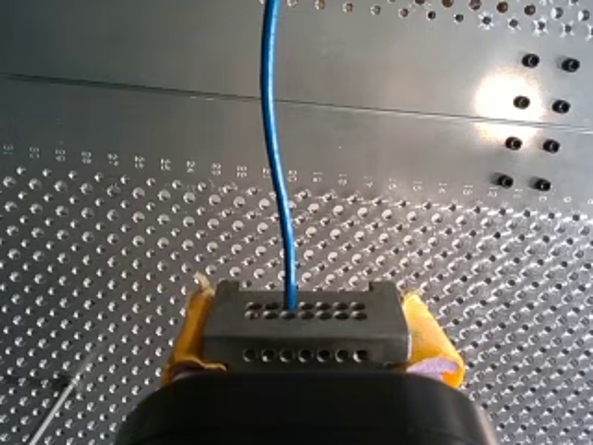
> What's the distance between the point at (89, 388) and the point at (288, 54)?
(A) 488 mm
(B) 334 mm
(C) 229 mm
B
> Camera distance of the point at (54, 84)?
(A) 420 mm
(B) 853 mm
A
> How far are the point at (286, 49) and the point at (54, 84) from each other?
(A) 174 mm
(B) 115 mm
A
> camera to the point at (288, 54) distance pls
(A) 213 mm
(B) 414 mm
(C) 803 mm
B
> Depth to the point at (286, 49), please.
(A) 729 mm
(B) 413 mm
B
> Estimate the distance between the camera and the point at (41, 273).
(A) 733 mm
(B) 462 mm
B
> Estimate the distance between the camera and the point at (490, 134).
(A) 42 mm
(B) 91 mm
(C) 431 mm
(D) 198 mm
C
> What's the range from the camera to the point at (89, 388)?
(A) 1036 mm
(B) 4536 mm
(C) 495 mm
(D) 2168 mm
C
